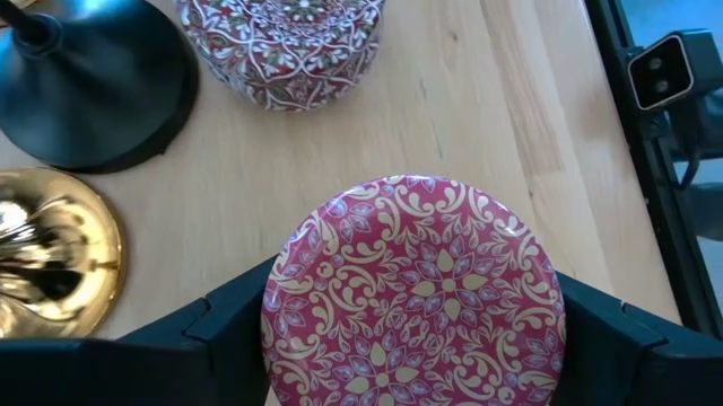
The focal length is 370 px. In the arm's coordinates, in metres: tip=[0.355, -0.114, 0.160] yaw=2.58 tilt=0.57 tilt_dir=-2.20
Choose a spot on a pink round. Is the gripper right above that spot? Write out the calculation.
Pink round: at (412, 287)
Where the gripper would land: (398, 270)
Gap right in the picture ≈ -0.001 m
Gap up in the picture ≈ -0.006 m
Picture right, in the arm's axes = (cos(yaw), sin(yaw)) = (cos(2.58), sin(2.58)) = (-0.846, 0.533)
Picture up, in the arm's axes = (-sin(yaw), cos(yaw)) = (-0.533, -0.846)
Move = gap right × picture right + gap up × picture up = -0.001 × (-0.846, 0.533) + (-0.006) × (-0.533, -0.846) = (0.004, 0.005) m
Target = tip + move = (0.355, -0.114) + (0.004, 0.005) = (0.359, -0.109) m
Length of the move = √(0.004² + 0.005²) = 0.006 m
Lined up (within 0.02 m)? 0.006 < 0.02, so yes
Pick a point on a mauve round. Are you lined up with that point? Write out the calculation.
Mauve round: at (284, 51)
Where the gripper would land: (398, 270)
Gap right in the picture ≈ -0.034 m
Gap up in the picture ≈ 0.059 m
Picture right, in the arm's axes = (cos(yaw), sin(yaw)) = (cos(2.58), sin(2.58)) = (-0.846, 0.533)
Picture up, in the arm's axes = (-sin(yaw), cos(yaw)) = (-0.533, -0.846)
Move = gap right × picture right + gap up × picture up = -0.034 × (-0.846, 0.533) + 0.059 × (-0.533, -0.846) = (-0.003, -0.068) m
Target = tip + move = (0.355, -0.114) + (-0.003, -0.068) = (0.352, -0.182) m
Length of the move = √((-0.003)² + (-0.068)²) = 0.068 m
Lined up (within 0.02 m)? 0.068 ≥ 0.02, so no
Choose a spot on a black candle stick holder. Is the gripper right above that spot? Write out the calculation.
Black candle stick holder: at (96, 90)
Where the gripper would land: (398, 270)
Gap right in the picture ≈ -0.100 m
Gap up in the picture ≈ 0.059 m
Picture right, in the arm's axes = (cos(yaw), sin(yaw)) = (cos(2.58), sin(2.58)) = (-0.846, 0.533)
Picture up, in the arm's axes = (-sin(yaw), cos(yaw)) = (-0.533, -0.846)
Move = gap right × picture right + gap up × picture up = -0.100 × (-0.846, 0.533) + 0.059 × (-0.533, -0.846) = (0.053, -0.103) m
Target = tip + move = (0.355, -0.114) + (0.053, -0.103) = (0.408, -0.217) m
Length of the move = √(0.053² + (-0.103)²) = 0.116 m
Lined up (within 0.02 m)? 0.116 ≥ 0.02, so no
